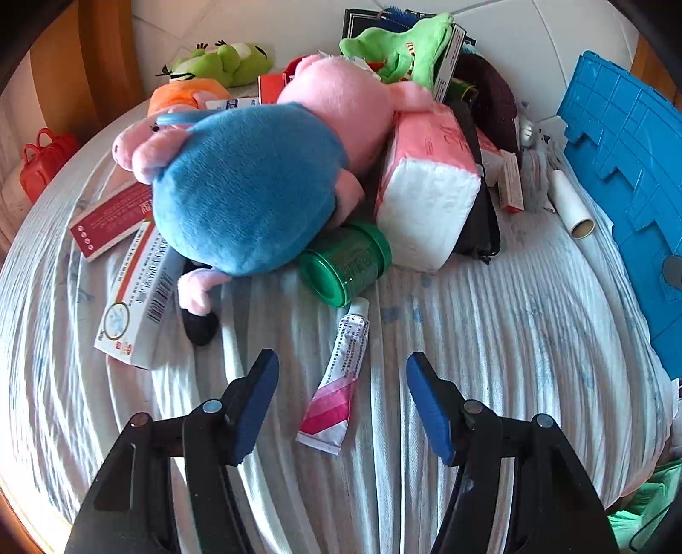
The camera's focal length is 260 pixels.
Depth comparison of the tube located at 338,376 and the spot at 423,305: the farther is the spot at 423,305.
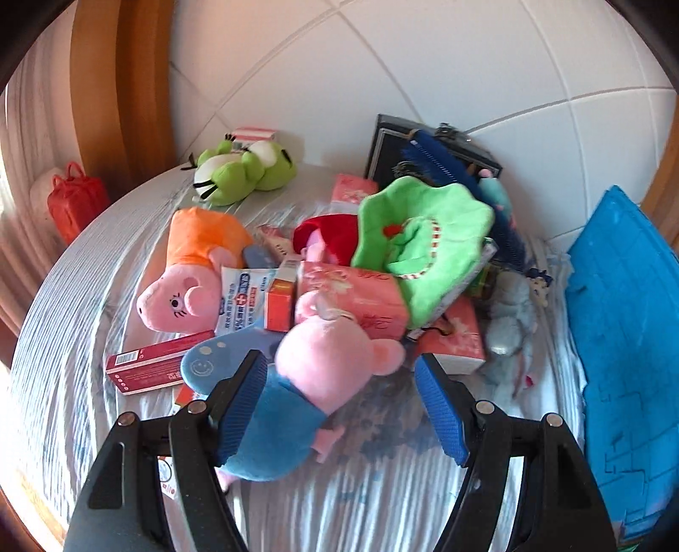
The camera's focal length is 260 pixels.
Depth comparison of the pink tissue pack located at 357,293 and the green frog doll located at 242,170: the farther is the green frog doll.
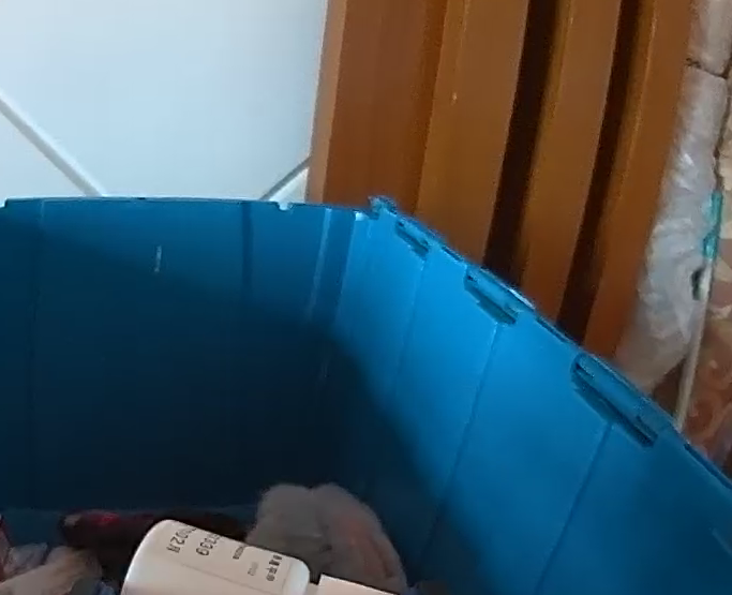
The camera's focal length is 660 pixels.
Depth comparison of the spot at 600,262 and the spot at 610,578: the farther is the spot at 600,262.
